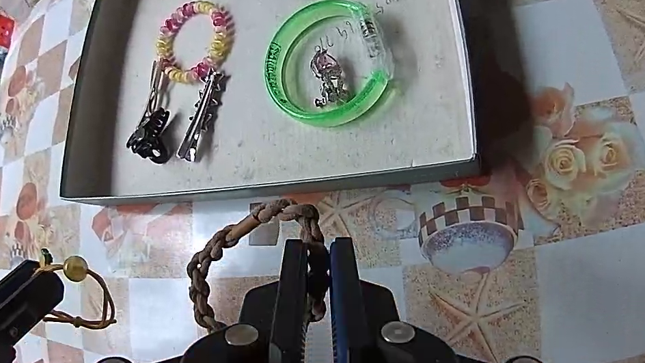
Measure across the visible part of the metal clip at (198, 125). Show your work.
True span ≈ 6.2 cm
Edge pixels: (185, 160), (219, 71)
Apparent span = √((219 - 185)² + (160 - 71)²) = 95 px
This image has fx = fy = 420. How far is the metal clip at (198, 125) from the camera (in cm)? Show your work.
Distance from the camera = focal length × true span / apparent span = 420 × 6.2 / 95 = 27.4 cm
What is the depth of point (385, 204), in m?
0.212
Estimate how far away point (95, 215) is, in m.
0.308
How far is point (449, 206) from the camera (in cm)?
19.8
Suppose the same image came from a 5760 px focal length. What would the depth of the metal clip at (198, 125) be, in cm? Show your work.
Distance from the camera = focal length × true span / apparent span = 5760 × 6.2 / 95 = 375.9 cm
